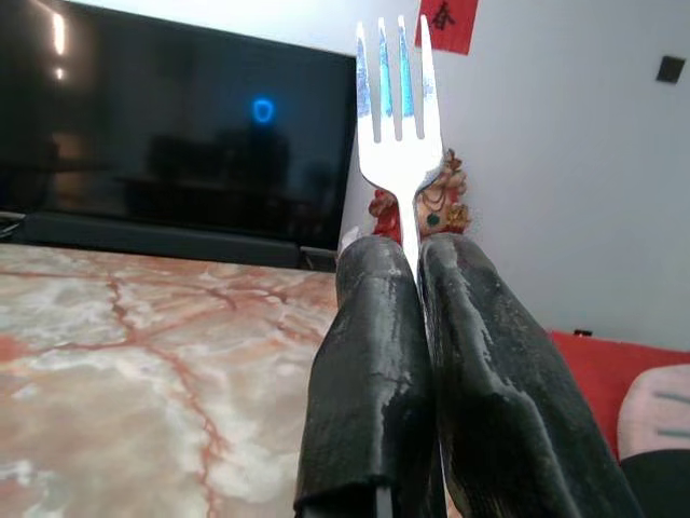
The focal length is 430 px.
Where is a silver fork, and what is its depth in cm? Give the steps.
Position in the image: (401, 166)
Edges: (359, 153), (442, 147)
Apparent size = sqrt((442 - 359)^2 + (153 - 147)^2) = 83 px
Actual size: about 2.3 cm
Distance from the camera = focal length * actual size / apparent size = 430 * 2.3 / 83 = 11.9 cm
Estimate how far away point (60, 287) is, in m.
0.59
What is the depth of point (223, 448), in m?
0.33
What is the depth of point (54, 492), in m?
0.27
